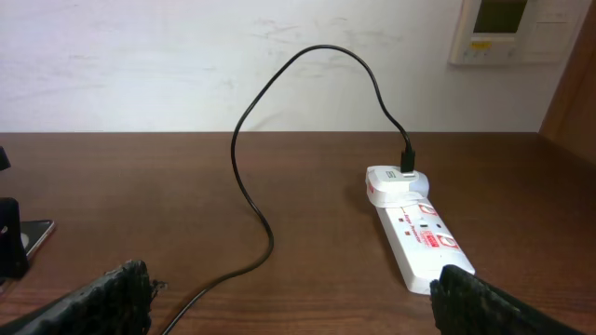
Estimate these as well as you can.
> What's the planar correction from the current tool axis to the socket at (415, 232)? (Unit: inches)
right by 5.0 in, down by 4.9 in
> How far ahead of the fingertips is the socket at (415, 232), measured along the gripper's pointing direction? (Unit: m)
0.191 m
